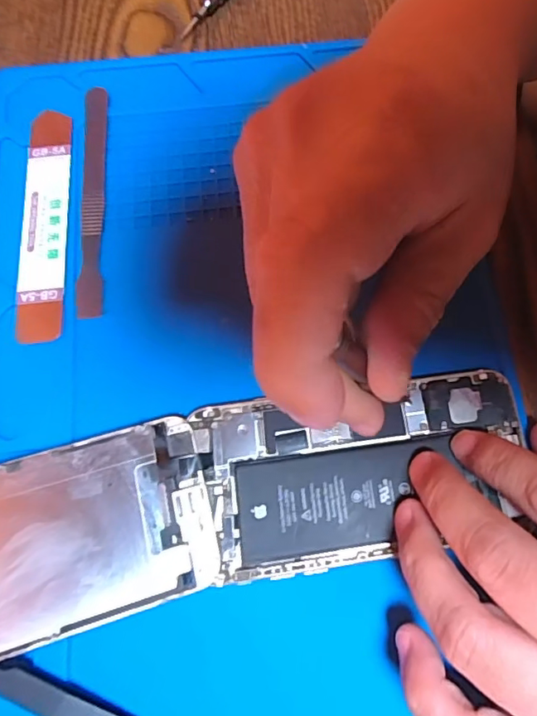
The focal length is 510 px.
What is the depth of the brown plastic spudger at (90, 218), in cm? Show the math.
Opposite edges: (96, 88), (89, 319)
Actual size ≈ 10.9 cm
Apparent size = √((96 - 89)² + (319 - 88)²) = 231 px
Distance from the camera = focal length · actual size / apparent size = 510 · 10.9 / 231 = 24.1 cm
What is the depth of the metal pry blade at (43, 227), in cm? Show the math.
Opposite edges: (49, 111), (37, 343)
Actual size ≈ 10.8 cm
Apparent size = √((49 - 37)² + (343 - 111)²) = 232 px
Distance from the camera = focal length · actual size / apparent size = 510 · 10.8 / 232 = 23.7 cm
